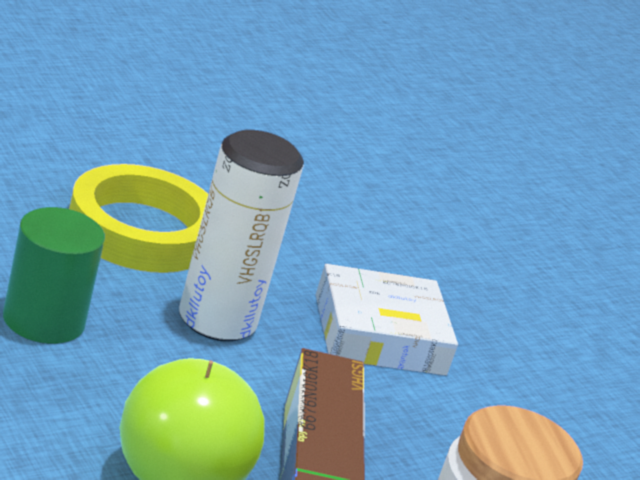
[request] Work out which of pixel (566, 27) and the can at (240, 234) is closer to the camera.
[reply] the can at (240, 234)
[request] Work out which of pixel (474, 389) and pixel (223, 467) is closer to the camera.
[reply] pixel (223, 467)
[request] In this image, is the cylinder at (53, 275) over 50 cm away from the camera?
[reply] yes
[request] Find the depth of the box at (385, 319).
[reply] 108.9 cm
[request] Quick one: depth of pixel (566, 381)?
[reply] 113.3 cm
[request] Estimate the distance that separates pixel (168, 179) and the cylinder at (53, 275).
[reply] 21.1 cm
